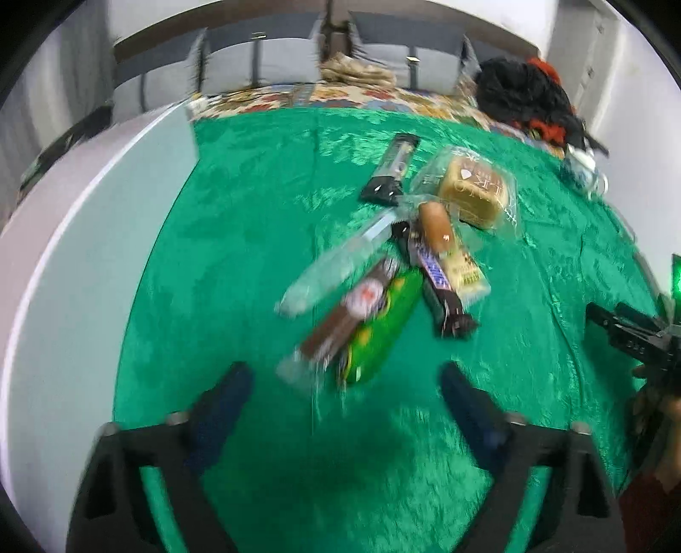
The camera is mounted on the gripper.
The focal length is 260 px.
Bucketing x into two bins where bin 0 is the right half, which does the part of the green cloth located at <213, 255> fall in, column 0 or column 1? column 1
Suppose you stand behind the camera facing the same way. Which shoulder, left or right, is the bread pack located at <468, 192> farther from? left
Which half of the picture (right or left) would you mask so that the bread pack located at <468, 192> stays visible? left
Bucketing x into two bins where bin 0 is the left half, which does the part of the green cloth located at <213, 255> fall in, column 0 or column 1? column 0
